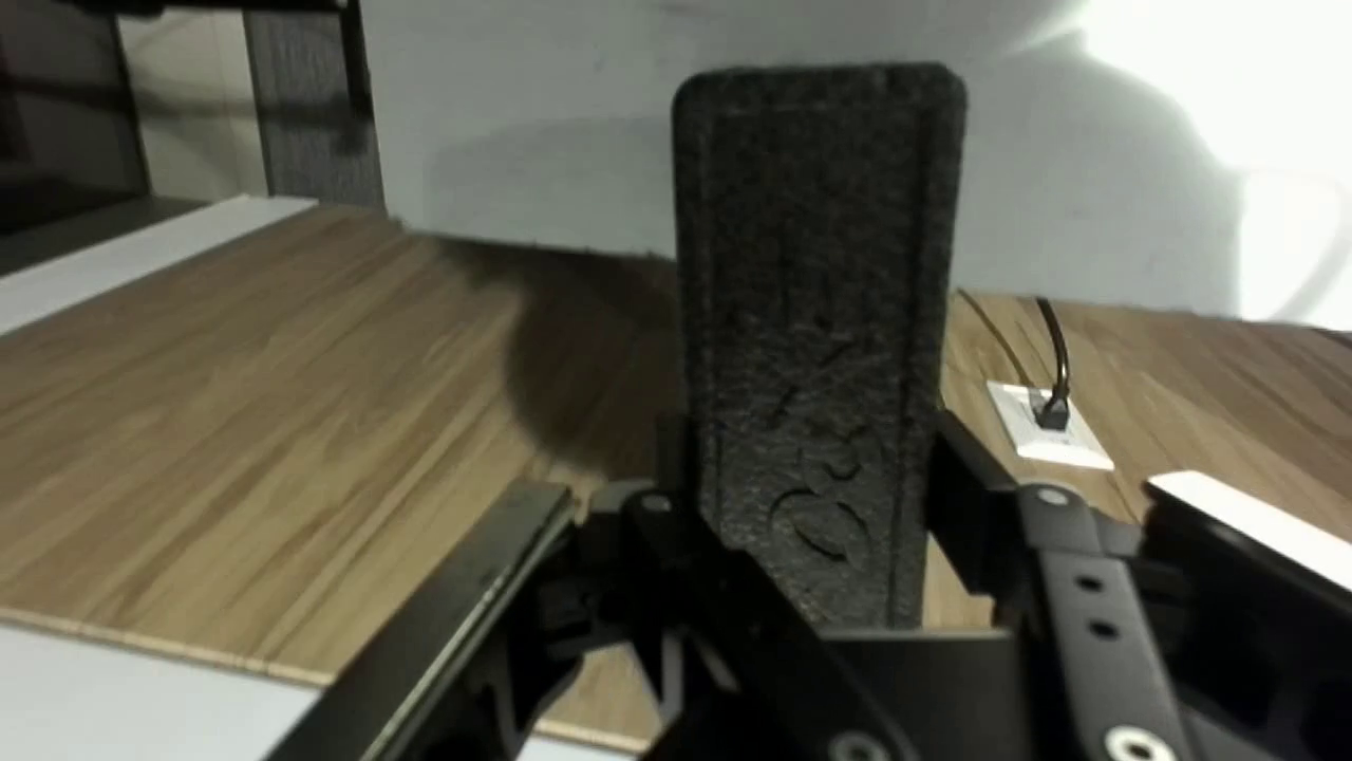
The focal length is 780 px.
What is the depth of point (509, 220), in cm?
23.9
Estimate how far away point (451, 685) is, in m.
0.085
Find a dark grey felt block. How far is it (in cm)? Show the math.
Position in the image: (819, 149)
Endpoints: (687, 345), (941, 345)
Apparent span = 941 - 687 = 254 px
Real span: about 5.0 cm
Depth = focal length * real span / apparent span = 780 * 5.0 / 254 = 15.4 cm
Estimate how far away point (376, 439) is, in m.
0.649
